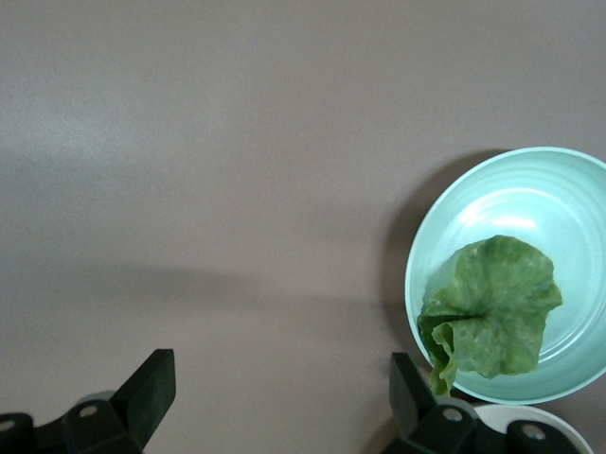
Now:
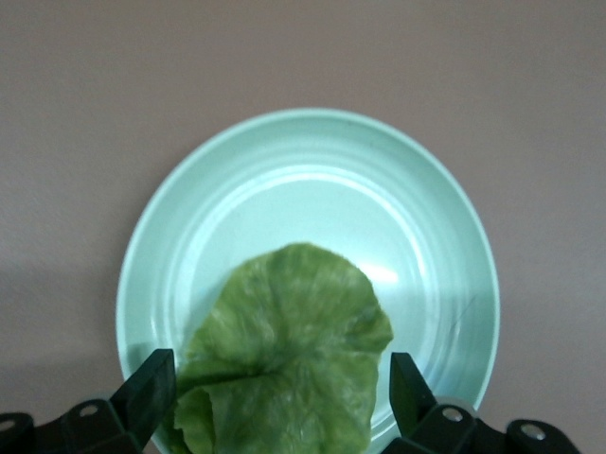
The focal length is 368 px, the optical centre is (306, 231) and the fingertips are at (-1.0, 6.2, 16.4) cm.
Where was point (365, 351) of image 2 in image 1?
[537, 309]
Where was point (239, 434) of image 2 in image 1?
[463, 350]
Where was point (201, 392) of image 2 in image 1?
[446, 326]
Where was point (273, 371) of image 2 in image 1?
[478, 316]
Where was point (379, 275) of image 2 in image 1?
[562, 262]
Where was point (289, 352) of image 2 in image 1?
[489, 305]
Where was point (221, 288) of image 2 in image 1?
[454, 264]
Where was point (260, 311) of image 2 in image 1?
[473, 278]
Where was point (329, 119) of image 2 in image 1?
[544, 152]
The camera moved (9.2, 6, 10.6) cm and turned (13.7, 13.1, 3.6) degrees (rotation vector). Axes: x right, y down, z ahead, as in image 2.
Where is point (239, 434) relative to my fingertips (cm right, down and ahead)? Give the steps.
Same point in image 1: (463, 350)
Lens distortion: small
Corrected for the turn = (463, 350) rotated by (-13.7, -13.1, -3.6) degrees = (392, 436)
Disparity in x = 392 - 239 = 153 px
Pixels from centre = 392 - 306 = 86 px
Depth = (focal length · move right - pixels from centre · move ahead) / disparity = (368 · 9.2 - 86 · 10.6) / 153 = (3385.6 - 911.6) / 153 = 2474 / 153 = 16.2 cm
Right of the camera ≈ -3.0 cm
Down from the camera ≈ 9.1 cm
Offset = (right, down, depth) - fingertips = (-3.0, 9.1, 16.2) - (-1.0, 6.2, 16.4) = (-2.0, 2.9, -0.2) cm
Between the fingers? no
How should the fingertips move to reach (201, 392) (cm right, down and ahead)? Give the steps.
Same point in image 1: (446, 326)
Lens distortion: small
Corrected for the turn = (446, 326) rotated by (-13.7, -13.1, -3.6) degrees = (372, 412)
Disparity in x = 372 - 201 = 171 px
Pixels from centre = 372 - 306 = 66 px
Depth = (focal length · move right - pixels from centre · move ahead) / disparity = (368 · 9.2 - 66 · 10.6) / 171 = (3385.6 - 699.6) / 171 = 2686 / 171 = 15.7 cm
Right of the camera = (x - centre x) · depth / focal length = (201 - 306) · 15.7 / 368 = -4.5 cm
Down from the camera = (y - centre y) · depth / focal length = (392 - 231) · 15.7 / 368 = 6.9 cm
Offset = (right, down, depth) - fingertips = (-4.5, 6.9, 15.7) - (-1.0, 6.2, 16.4) = (-3.5, 0.7, -0.7) cm
Between the fingers? maybe
